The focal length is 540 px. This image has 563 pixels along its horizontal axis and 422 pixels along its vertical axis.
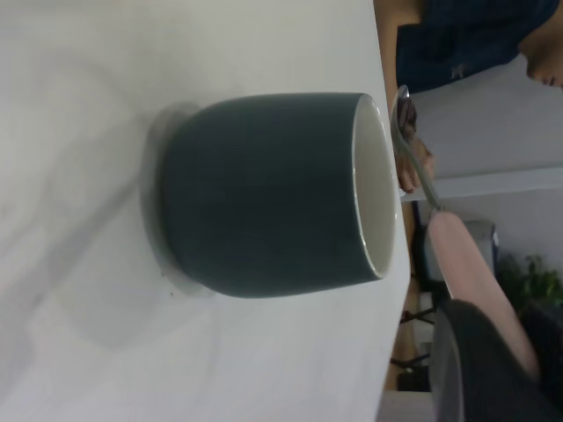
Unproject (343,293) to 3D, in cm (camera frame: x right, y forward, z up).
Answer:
(5.1, 48.6, -6.9)

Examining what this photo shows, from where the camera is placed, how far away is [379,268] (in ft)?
0.73

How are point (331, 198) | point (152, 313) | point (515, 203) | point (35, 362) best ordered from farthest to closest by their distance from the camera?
point (515, 203), point (152, 313), point (331, 198), point (35, 362)

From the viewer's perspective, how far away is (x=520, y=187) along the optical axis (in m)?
1.45

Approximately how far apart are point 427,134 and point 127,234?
1.33m

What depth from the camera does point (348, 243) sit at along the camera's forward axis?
0.20 m

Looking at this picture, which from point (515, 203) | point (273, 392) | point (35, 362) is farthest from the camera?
point (515, 203)

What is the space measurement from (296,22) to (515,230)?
5.593 ft

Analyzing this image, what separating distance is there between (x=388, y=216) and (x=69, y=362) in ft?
0.49

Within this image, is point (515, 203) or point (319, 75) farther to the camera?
point (515, 203)

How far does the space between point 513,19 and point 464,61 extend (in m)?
0.12

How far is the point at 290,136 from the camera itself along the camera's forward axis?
0.21 m

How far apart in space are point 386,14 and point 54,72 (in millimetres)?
821

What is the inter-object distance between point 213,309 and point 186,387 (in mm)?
40

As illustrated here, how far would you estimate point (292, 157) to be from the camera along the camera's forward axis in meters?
0.20

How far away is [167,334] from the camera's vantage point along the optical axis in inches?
9.17

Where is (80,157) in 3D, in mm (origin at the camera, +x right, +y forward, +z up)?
(-74, 194, 21)

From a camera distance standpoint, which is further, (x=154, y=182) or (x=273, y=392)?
(x=273, y=392)

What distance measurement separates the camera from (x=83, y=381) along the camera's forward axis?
0.19m

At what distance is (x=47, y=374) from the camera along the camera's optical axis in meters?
0.17

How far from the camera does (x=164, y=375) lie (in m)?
0.23

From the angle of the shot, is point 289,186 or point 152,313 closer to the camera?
point 289,186

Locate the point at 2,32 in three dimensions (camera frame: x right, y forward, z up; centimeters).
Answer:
(-8.8, 16.8, 5.7)
